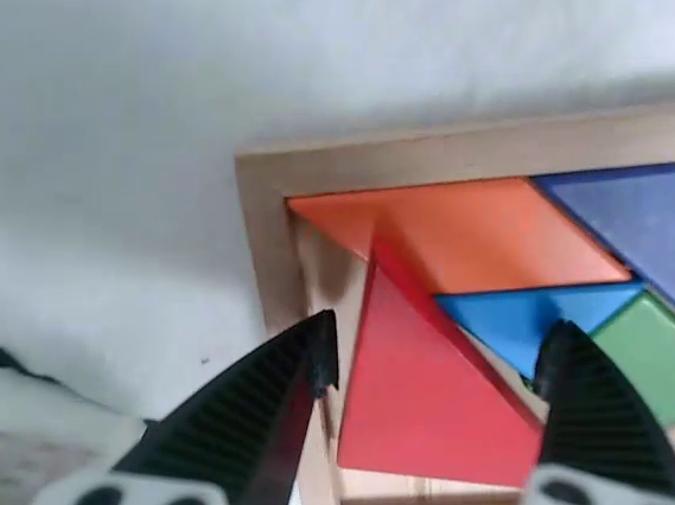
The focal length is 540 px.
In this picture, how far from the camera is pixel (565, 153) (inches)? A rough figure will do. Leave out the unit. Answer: 5
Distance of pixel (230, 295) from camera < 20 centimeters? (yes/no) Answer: yes
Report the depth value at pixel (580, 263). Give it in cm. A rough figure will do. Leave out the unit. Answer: 13
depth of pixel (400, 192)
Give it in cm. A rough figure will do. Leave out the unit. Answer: 12
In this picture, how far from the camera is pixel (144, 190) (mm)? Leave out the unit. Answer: 128
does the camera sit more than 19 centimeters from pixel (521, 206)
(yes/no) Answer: no
